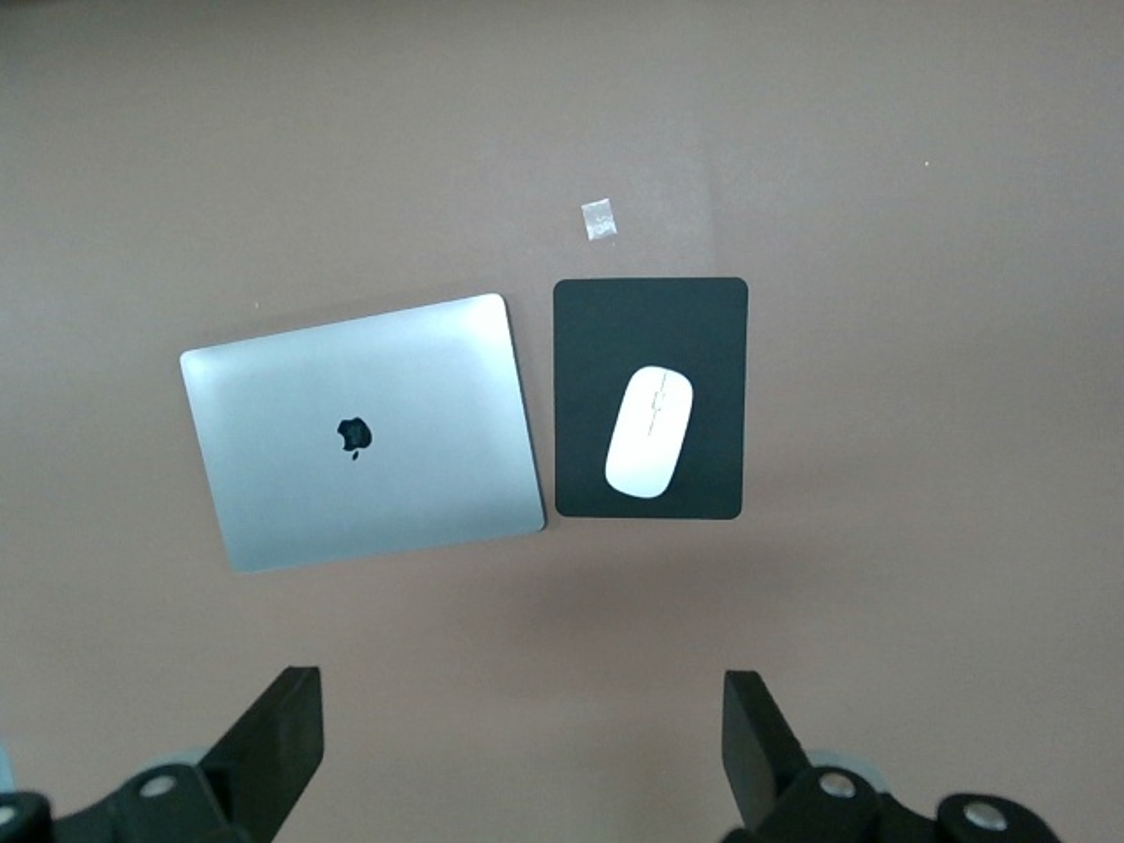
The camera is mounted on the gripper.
### Held up as a printed transparency and seen from its reverse side, which side of the laptop would the mouse be on, left or right?
Left.

### Would the gripper need to open wider for the mouse than for the laptop?
No.

### For a narrow frame that holds only half the photo, left or right, which half should go in so the laptop is included?
Left.

### If the mouse were laid flat and centered on top of the laptop, would it overhang the edges?
No.

